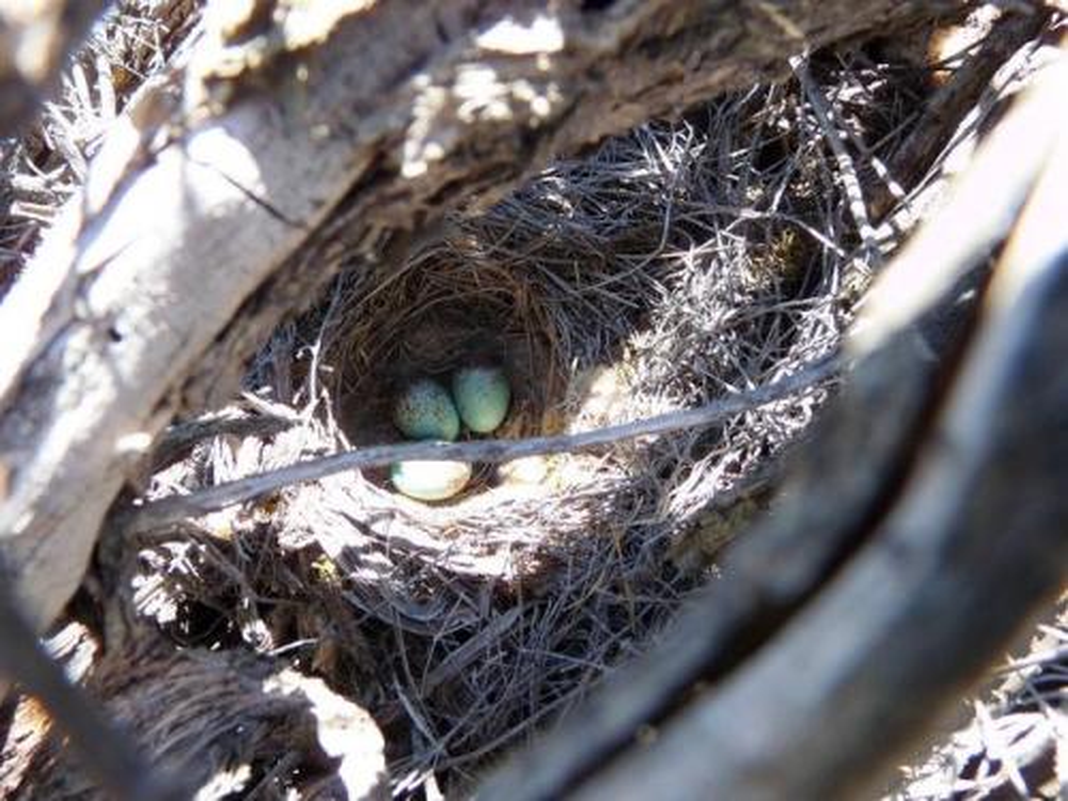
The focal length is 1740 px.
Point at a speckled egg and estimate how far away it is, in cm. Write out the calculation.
Position in the image: (430, 479)
Endpoints: (391, 479), (468, 477)
Size in pixels = √((468 − 391)² + (479 − 477)²) = 77 px
True size ≈ 2.8 cm
Depth = focal length × true size ÷ size in pixels = 1740 × 2.8 ÷ 77 = 63.3 cm
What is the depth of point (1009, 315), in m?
0.326
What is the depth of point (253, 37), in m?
0.394
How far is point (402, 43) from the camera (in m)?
0.394
